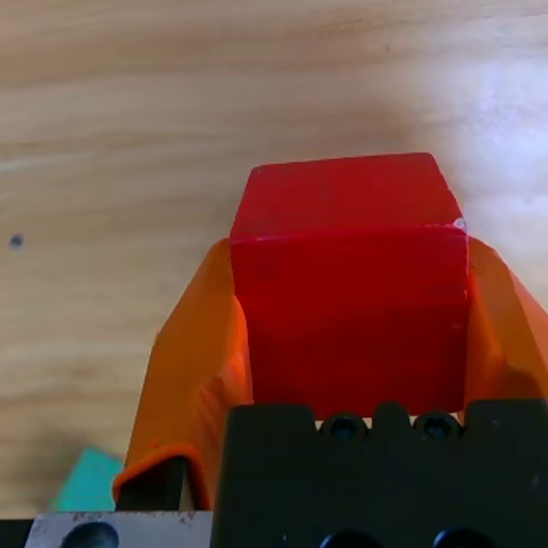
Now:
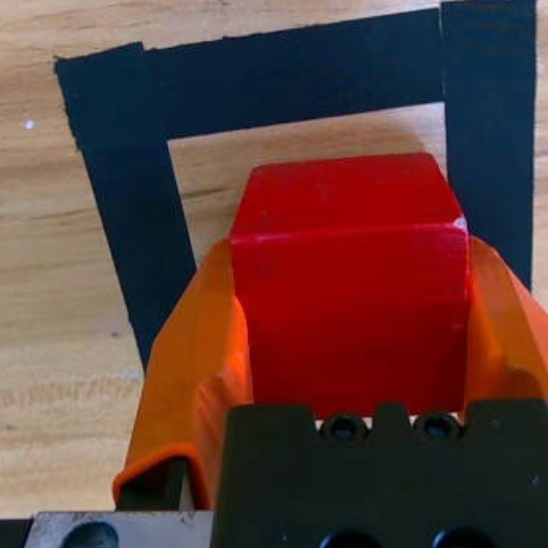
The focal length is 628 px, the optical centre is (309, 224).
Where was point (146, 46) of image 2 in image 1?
out of view
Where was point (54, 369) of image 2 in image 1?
out of view
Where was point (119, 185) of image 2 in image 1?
out of view
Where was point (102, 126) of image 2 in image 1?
out of view
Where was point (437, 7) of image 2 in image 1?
out of view
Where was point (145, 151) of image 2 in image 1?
out of view
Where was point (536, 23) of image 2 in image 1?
out of view
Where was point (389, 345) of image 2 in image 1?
moved
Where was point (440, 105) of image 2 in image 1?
out of view
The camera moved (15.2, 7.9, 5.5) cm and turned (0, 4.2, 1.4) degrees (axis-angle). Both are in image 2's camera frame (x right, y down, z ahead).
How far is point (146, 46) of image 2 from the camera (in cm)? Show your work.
Same point in image 1: out of view, so can't triangulate
Depth by eye ≈ 13.3 cm
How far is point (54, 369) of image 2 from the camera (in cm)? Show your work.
Same point in image 1: out of view, so can't triangulate
Depth by eye ≈ 16.5 cm
